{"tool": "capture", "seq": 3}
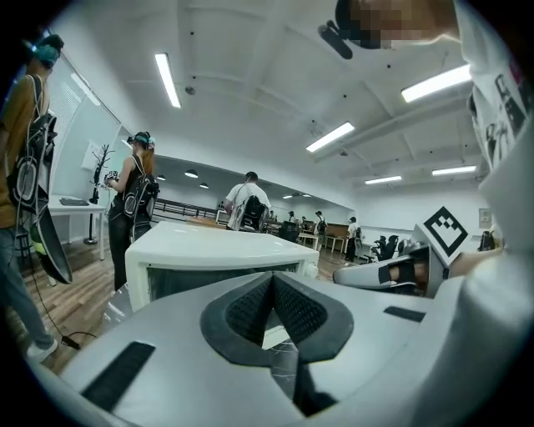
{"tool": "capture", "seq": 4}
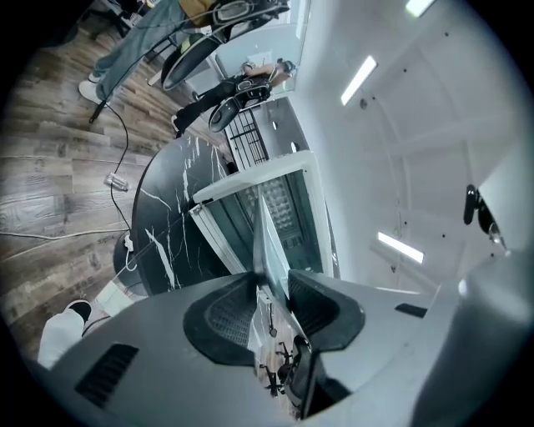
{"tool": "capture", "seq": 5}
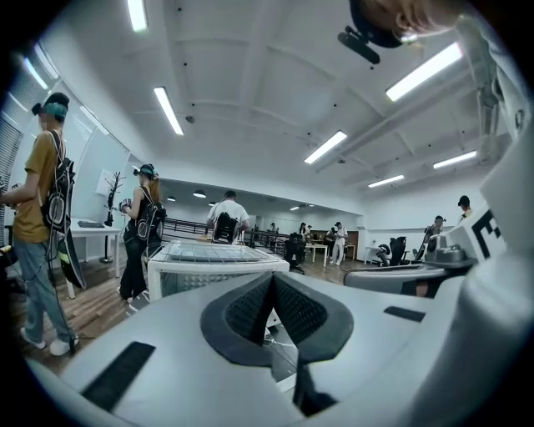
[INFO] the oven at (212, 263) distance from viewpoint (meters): 0.31
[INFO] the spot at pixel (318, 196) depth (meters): 4.35
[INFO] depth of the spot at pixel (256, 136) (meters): 3.12
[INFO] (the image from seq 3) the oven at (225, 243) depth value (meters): 0.26
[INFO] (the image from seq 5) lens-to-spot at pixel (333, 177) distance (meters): 4.54
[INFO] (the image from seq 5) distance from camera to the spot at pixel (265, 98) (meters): 2.20
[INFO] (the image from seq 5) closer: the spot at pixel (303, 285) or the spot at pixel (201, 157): spot at pixel (303, 285)
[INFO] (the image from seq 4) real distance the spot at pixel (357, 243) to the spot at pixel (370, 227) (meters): 0.65
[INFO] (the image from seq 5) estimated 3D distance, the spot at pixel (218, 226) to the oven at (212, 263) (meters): 1.33
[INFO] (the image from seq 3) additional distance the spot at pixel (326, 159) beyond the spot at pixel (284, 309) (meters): 3.78
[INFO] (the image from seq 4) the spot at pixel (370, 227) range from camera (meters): 3.23
